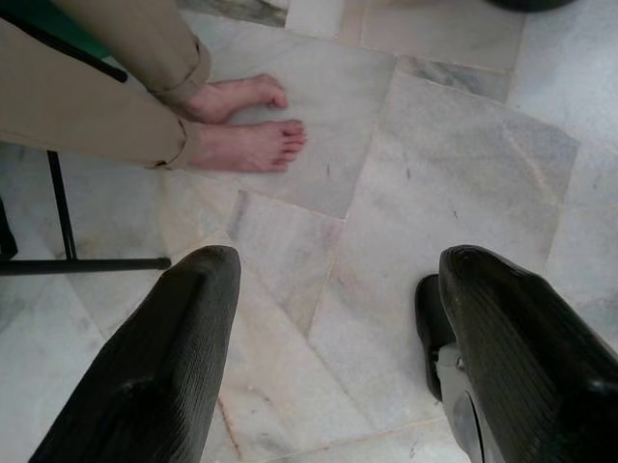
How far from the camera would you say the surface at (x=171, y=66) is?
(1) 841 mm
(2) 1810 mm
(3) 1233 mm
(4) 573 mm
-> 4
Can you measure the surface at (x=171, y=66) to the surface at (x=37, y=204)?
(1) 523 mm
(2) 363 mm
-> 1
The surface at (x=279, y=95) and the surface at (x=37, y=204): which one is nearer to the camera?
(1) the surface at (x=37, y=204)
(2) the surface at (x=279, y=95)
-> 2
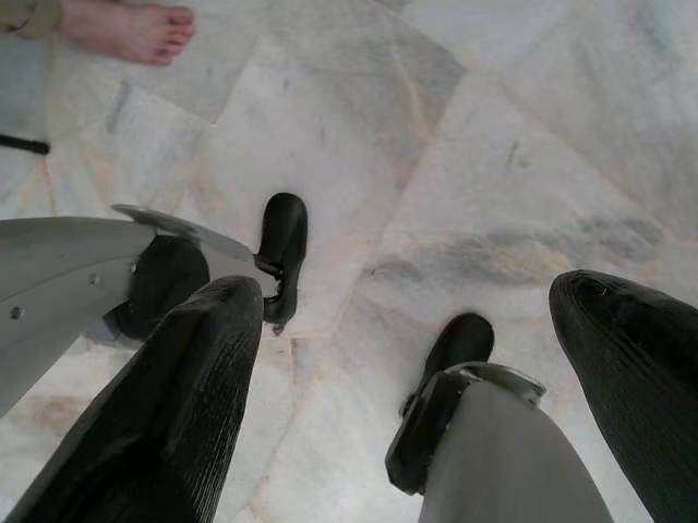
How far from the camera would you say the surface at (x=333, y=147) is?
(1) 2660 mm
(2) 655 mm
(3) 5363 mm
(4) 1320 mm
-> 2
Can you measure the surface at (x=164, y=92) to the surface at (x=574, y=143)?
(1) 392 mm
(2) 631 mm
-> 2
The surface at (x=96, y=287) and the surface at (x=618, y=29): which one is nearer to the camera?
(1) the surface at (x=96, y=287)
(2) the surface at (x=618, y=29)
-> 1
